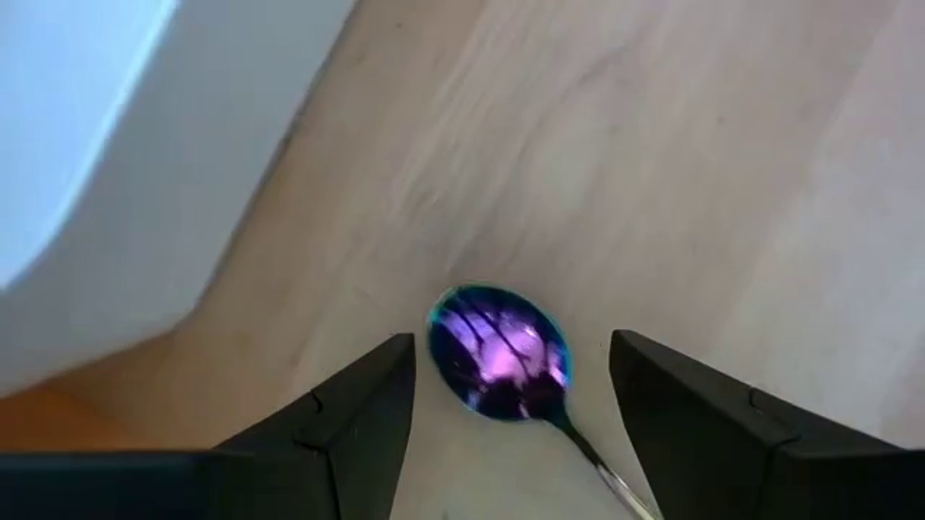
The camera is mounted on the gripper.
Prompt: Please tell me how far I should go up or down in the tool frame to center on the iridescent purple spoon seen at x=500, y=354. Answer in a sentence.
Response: Go 3 millimeters down.

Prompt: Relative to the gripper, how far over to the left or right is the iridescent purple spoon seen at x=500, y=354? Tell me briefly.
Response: Maybe 2 millimeters left.

